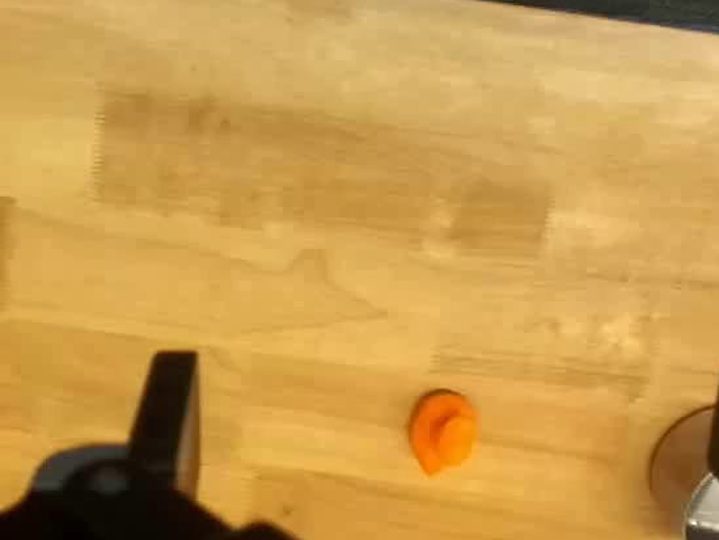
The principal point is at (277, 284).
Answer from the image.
Operator: Output the position of the duck relative to the camera: x, y, z in cm, axes x right, y down, z forward.
Robot: 10.3, 9.0, 58.8
